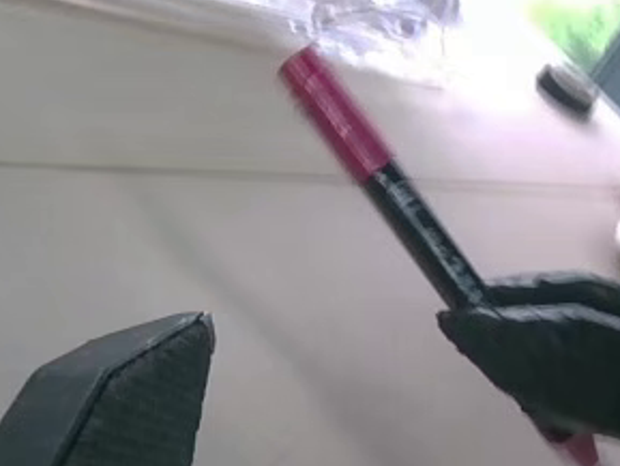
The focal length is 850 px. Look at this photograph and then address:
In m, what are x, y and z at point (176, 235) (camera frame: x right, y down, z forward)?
(-0.040, 0.001, 0.272)

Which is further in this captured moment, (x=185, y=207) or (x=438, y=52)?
(x=438, y=52)

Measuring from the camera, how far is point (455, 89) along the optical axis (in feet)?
1.708

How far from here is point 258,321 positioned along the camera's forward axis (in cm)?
25.7

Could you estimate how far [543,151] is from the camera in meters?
0.522

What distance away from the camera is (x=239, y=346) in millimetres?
243

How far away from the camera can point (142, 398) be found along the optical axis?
0.269 feet

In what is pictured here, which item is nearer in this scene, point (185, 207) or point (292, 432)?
point (292, 432)

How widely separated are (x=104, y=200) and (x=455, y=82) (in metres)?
0.311

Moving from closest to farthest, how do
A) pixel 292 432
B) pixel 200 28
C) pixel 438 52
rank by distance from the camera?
pixel 292 432 → pixel 200 28 → pixel 438 52

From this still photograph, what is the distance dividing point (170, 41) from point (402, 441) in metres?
0.208

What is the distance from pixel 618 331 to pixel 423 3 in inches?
13.43

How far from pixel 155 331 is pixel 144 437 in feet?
0.041

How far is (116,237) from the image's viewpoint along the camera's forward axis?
0.846 ft

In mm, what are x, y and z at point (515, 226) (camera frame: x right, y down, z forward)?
(101, -3, 410)

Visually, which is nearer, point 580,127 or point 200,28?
point 200,28

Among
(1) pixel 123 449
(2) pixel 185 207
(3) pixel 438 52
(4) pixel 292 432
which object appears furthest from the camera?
(3) pixel 438 52

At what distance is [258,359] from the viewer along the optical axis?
0.796 ft

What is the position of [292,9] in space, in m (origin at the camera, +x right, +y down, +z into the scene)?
(-0.007, -0.109, 0.431)

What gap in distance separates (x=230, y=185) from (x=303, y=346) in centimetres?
7.8

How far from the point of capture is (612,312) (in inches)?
7.71

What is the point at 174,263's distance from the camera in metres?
0.260
